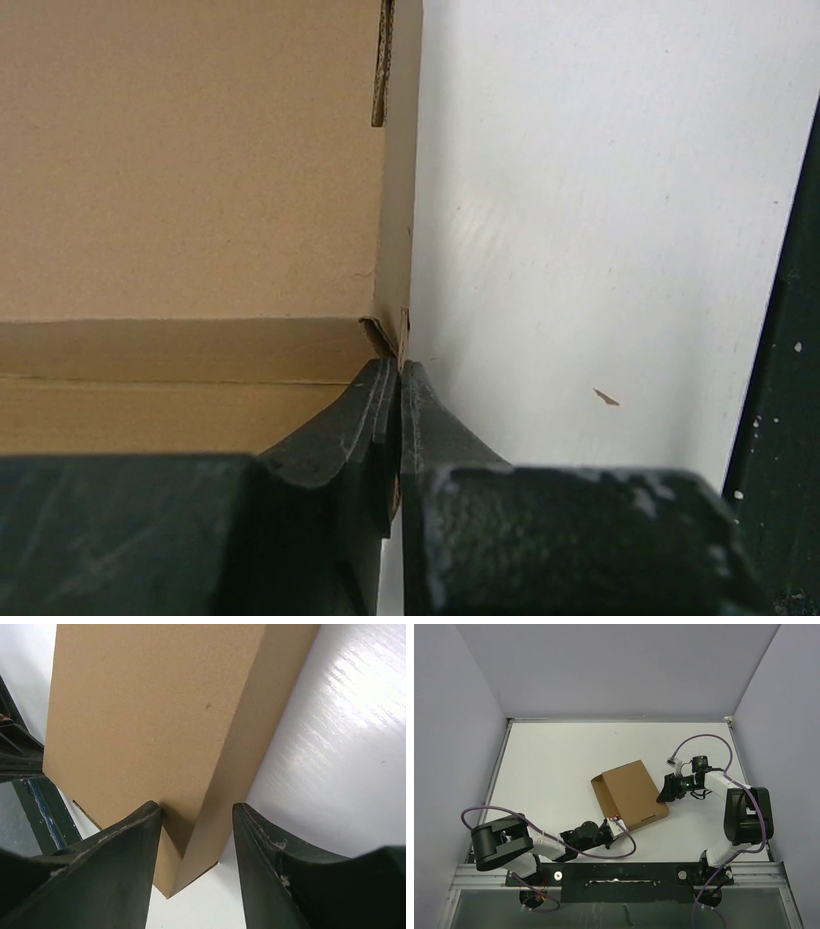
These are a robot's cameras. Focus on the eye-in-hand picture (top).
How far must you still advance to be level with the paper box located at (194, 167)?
47 millimetres.
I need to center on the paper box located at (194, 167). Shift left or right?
Left.
